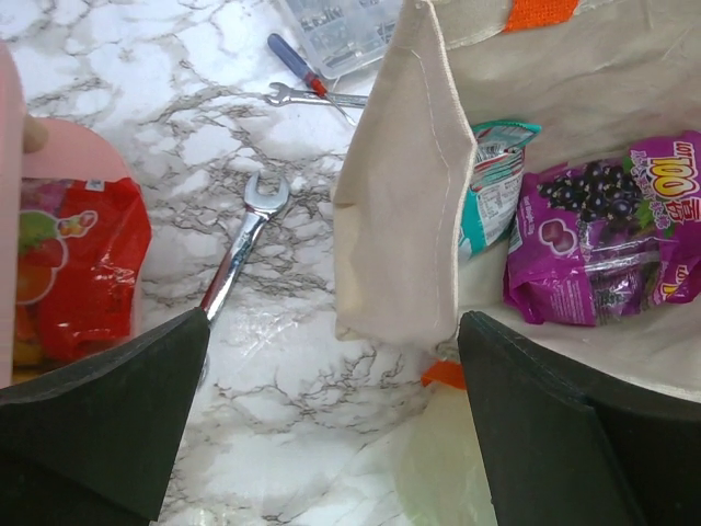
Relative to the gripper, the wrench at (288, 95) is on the left.
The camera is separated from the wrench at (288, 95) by 44.3 cm.
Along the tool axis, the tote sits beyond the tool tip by 20.8 cm.
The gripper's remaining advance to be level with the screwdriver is 38.0 cm.
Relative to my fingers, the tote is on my right.
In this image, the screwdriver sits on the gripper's left.
